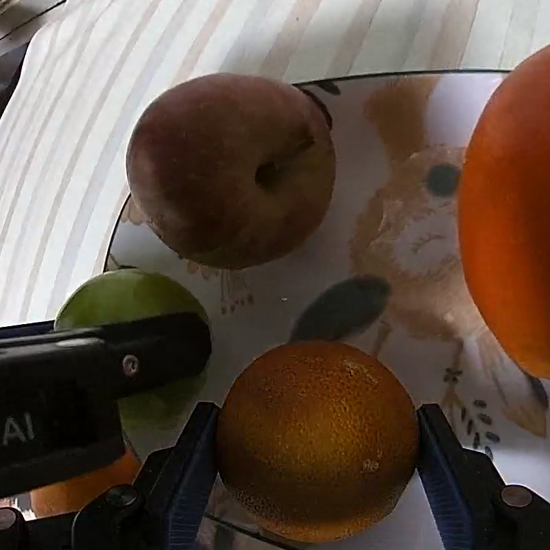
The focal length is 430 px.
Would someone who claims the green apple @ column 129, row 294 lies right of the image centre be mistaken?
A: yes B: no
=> A
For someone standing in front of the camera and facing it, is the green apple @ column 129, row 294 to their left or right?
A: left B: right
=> B
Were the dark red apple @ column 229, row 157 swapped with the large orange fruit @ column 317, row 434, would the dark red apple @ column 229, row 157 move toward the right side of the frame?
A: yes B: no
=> A
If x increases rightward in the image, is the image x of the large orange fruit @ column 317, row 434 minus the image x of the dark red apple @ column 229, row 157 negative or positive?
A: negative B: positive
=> B
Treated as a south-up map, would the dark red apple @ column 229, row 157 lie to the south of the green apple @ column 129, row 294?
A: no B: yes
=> B
